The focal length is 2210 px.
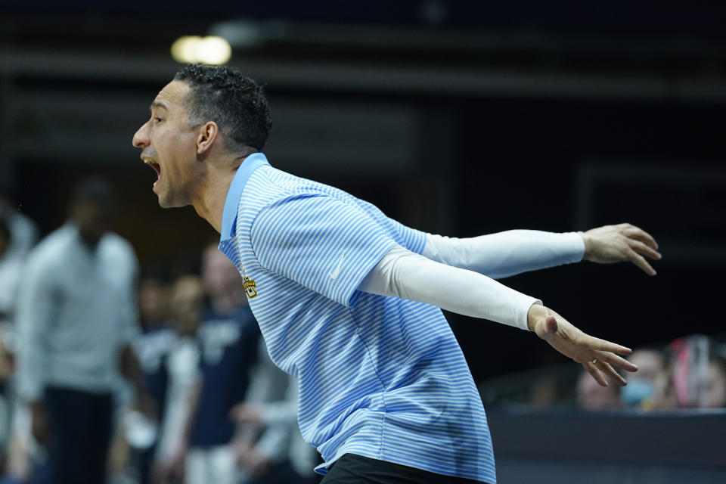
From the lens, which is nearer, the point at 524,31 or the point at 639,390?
the point at 639,390

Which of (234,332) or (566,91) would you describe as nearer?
(234,332)

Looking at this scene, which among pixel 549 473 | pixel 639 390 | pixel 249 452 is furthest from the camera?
pixel 249 452

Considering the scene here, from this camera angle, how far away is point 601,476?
756cm

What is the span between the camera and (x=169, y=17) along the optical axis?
17.4 metres

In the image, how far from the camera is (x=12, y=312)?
1512 cm

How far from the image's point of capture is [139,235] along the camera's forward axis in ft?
76.1

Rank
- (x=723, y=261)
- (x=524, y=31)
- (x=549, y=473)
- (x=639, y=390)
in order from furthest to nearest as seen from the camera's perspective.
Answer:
(x=723, y=261)
(x=524, y=31)
(x=639, y=390)
(x=549, y=473)

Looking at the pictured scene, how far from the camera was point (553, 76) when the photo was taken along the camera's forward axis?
19516 millimetres

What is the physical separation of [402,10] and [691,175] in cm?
485

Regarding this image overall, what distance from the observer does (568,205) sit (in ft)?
68.5

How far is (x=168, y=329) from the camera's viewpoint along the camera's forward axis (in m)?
15.8

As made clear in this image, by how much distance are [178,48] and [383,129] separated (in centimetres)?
280

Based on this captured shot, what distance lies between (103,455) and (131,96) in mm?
7768

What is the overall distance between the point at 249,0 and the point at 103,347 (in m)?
4.69

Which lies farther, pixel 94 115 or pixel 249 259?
pixel 94 115

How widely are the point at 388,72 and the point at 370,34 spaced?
151 cm

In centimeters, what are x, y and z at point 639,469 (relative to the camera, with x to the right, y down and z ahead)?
(92, 76, 737)

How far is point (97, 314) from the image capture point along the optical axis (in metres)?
13.2

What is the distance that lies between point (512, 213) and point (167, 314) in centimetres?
494

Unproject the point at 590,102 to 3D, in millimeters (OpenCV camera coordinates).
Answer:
(2117, -1300, 20547)

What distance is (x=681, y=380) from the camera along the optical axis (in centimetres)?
930

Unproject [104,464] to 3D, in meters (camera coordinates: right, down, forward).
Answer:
(-1.52, 1.31, 12.99)
